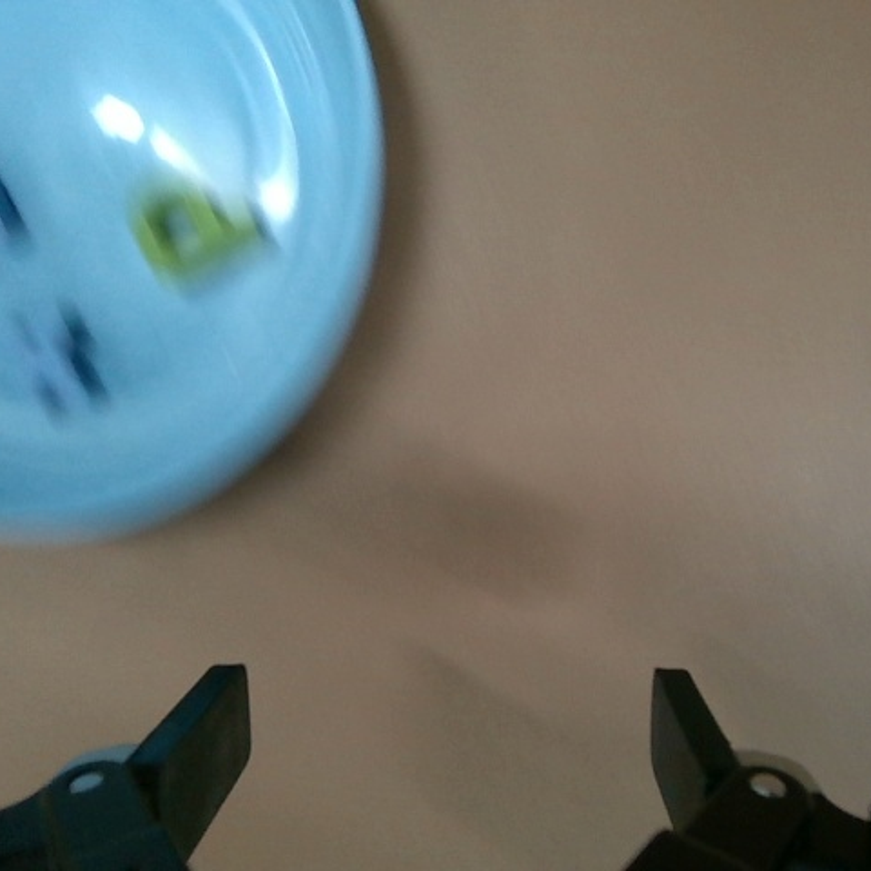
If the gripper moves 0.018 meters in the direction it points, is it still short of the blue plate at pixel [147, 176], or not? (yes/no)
Yes
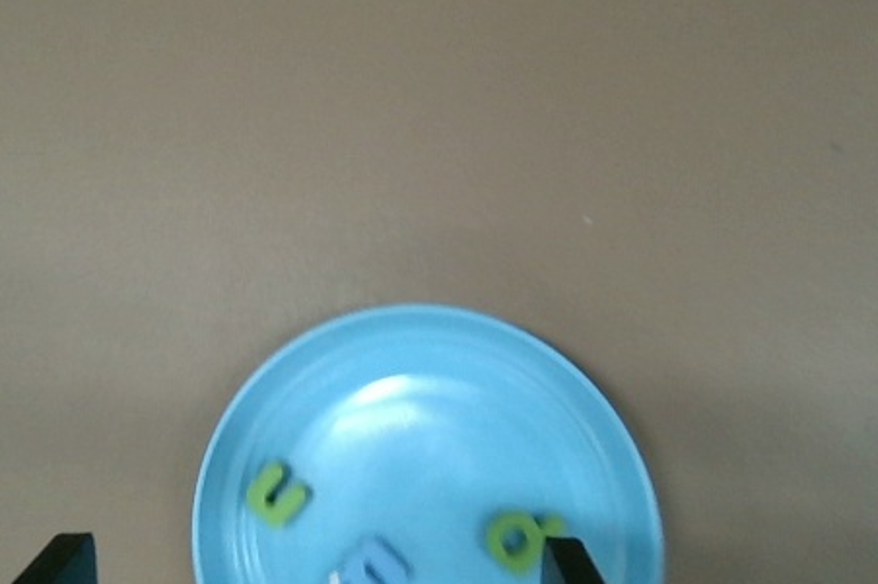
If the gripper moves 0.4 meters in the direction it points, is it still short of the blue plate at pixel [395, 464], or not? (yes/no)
No
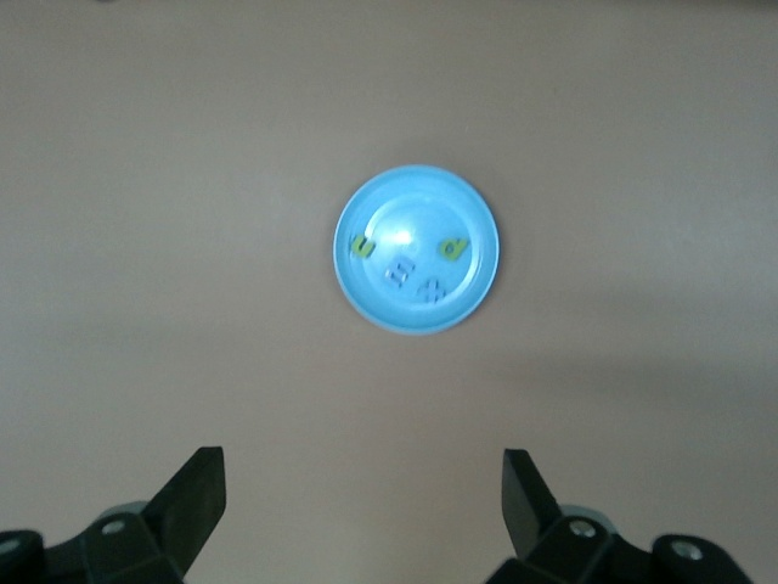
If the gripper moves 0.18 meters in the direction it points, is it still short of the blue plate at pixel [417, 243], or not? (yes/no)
Yes
